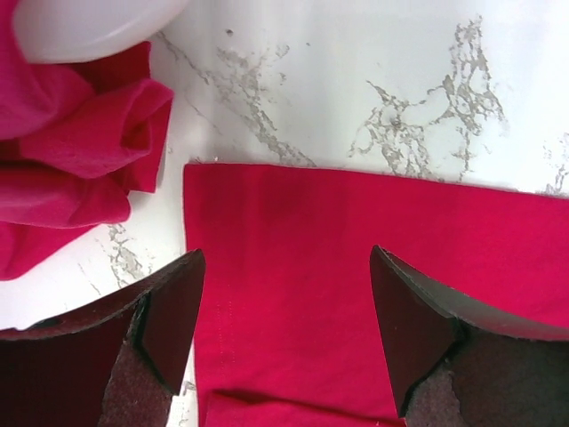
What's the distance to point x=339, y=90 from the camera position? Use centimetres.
16.6cm

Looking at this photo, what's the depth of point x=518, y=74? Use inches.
6.5in

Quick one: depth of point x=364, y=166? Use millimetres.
176mm

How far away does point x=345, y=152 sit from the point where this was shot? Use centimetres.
17.4cm

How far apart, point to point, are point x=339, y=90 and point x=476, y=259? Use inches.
4.6in

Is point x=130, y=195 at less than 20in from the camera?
yes

